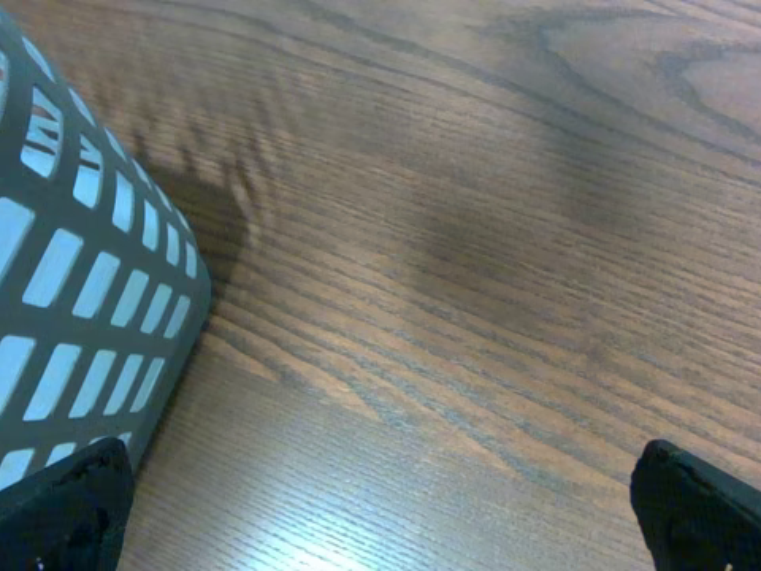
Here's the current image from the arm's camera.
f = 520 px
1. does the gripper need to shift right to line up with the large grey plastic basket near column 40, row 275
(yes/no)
No.
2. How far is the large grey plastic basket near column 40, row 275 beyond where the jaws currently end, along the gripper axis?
Looks like 0.065 metres.
